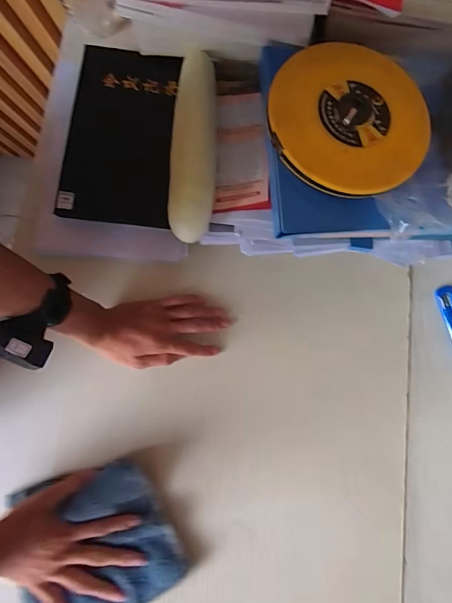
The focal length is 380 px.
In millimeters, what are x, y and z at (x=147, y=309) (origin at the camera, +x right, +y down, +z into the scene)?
(-104, 4, 553)

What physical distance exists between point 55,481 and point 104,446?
6.6 centimetres

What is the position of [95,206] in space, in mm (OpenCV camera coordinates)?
(-220, -174, 672)

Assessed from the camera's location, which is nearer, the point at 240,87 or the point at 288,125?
the point at 288,125

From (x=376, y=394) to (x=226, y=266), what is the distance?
0.283m

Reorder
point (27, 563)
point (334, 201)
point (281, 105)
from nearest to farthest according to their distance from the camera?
point (281, 105)
point (334, 201)
point (27, 563)

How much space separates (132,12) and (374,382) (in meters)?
0.586

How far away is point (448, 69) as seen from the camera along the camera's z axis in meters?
0.414

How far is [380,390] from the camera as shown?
0.533 meters

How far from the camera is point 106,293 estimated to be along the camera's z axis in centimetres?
58.2

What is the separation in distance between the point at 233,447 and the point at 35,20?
2.742ft

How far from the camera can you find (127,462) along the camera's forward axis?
22.45 inches

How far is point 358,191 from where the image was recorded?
1.277ft

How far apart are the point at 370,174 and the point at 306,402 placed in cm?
33.1

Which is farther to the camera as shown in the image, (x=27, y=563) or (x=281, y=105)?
(x=27, y=563)

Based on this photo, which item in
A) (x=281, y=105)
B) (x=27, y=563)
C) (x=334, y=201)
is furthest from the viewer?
(x=27, y=563)

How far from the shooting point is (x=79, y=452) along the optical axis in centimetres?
59.3

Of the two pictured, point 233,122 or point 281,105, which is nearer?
point 281,105

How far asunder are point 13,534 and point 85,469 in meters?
0.093

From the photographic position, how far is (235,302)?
58.9 centimetres

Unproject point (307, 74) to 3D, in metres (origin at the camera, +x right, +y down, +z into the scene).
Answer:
(0.093, -0.260, 0.391)

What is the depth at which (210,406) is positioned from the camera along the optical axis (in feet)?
1.908

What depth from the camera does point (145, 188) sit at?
2.134 ft
